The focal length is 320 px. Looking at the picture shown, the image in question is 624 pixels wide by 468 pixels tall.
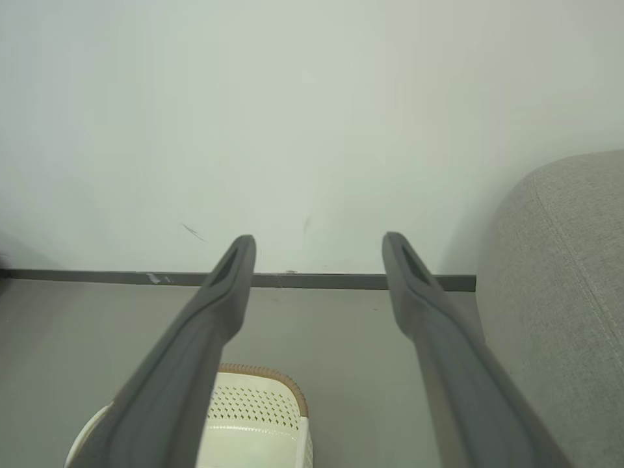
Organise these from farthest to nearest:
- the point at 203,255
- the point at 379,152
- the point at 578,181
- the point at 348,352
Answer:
the point at 203,255, the point at 348,352, the point at 379,152, the point at 578,181

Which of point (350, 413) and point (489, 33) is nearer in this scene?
point (489, 33)

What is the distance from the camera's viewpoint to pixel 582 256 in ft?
0.848

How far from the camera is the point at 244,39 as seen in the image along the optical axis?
1.276 feet

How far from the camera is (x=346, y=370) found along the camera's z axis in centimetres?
55.5

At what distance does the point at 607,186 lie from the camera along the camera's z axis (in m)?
0.290

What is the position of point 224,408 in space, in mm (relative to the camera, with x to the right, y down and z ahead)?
(-137, 275, 499)

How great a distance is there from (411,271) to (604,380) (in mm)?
215

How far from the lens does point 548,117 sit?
380 mm

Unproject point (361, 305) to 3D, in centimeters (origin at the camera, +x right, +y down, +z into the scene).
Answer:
(10.0, 14.4, 65.0)

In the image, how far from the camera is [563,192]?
0.312 meters

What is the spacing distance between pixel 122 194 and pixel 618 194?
0.734 m

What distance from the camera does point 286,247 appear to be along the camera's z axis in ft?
2.077

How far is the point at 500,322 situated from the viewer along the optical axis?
0.360m

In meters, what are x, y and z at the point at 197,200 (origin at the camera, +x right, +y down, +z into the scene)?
(-0.214, -0.064, 0.592)

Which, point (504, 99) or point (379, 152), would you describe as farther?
point (379, 152)

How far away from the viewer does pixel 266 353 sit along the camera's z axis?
1.992ft

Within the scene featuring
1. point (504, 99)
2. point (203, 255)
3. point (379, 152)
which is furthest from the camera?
point (203, 255)

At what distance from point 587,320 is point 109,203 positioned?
760mm

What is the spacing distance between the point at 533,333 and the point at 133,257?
0.791 meters

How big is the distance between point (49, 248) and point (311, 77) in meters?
0.852

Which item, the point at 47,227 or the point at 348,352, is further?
the point at 47,227

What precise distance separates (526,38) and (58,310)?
3.600ft
